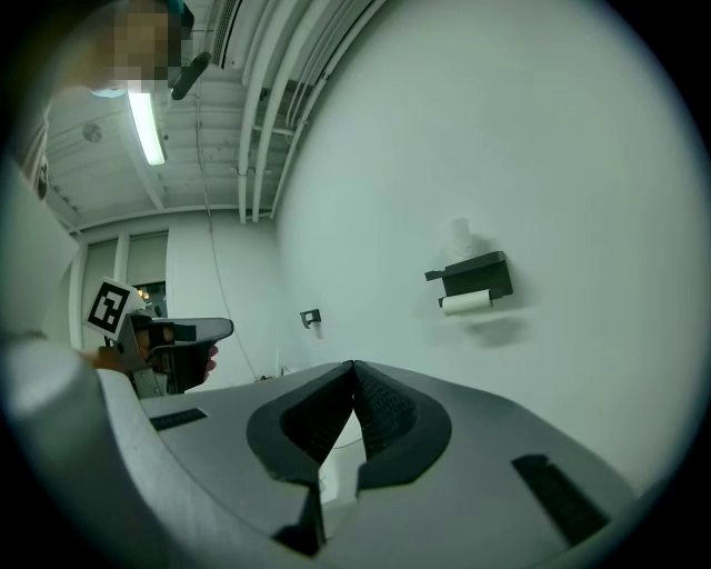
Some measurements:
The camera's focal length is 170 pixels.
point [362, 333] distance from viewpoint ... 78 cm
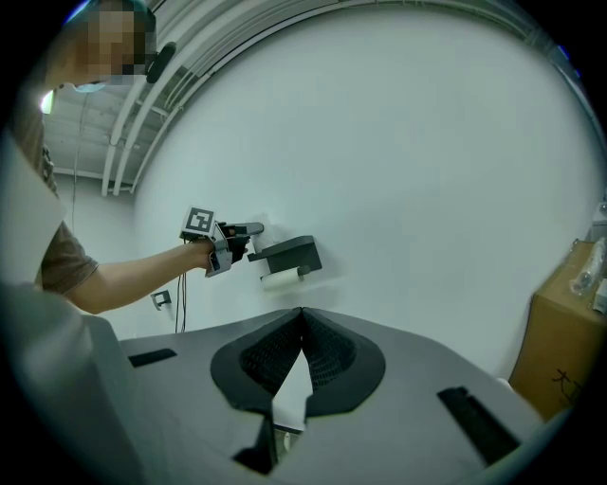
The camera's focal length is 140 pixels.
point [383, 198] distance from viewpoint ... 33 cm
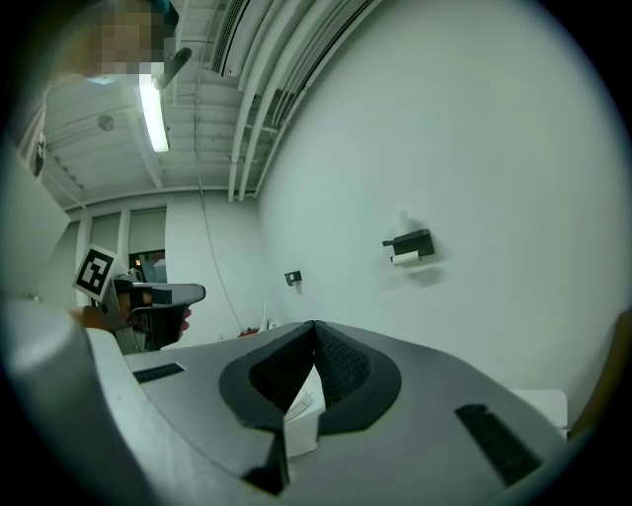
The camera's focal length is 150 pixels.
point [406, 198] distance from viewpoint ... 55 cm
